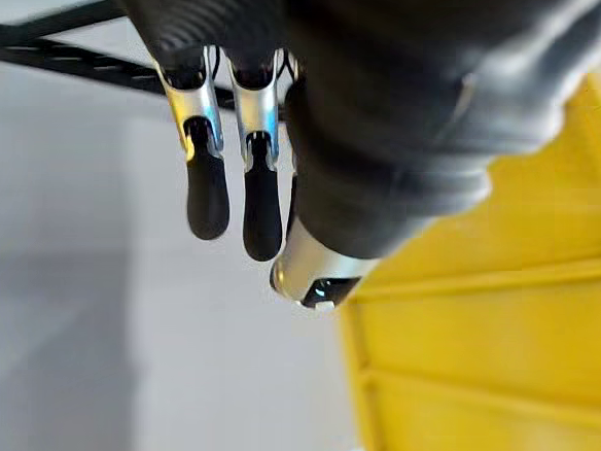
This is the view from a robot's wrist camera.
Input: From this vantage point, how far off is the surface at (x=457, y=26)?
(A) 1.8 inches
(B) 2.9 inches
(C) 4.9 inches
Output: A
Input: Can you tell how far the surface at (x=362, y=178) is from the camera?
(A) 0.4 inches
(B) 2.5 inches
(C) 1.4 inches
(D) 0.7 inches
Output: B
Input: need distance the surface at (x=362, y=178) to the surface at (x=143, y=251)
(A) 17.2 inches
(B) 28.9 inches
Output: B
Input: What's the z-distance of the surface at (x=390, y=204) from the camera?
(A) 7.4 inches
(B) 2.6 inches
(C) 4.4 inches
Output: B
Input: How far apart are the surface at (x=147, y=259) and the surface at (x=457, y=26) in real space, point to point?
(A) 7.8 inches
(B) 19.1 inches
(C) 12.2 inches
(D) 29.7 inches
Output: D
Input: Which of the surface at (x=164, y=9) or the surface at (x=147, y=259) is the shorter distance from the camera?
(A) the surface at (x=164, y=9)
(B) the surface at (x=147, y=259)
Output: A
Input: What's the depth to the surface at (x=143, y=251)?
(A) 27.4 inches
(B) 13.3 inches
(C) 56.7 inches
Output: A
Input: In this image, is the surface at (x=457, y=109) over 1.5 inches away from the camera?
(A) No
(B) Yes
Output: B
